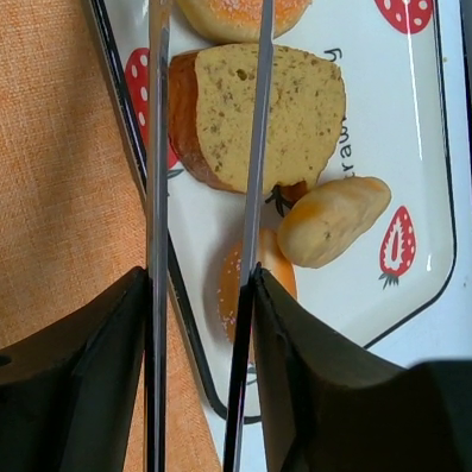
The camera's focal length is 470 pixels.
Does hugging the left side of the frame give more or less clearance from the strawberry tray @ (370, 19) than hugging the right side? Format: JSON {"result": "more"}
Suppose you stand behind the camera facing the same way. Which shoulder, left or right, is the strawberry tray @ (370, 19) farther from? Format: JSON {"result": "left"}
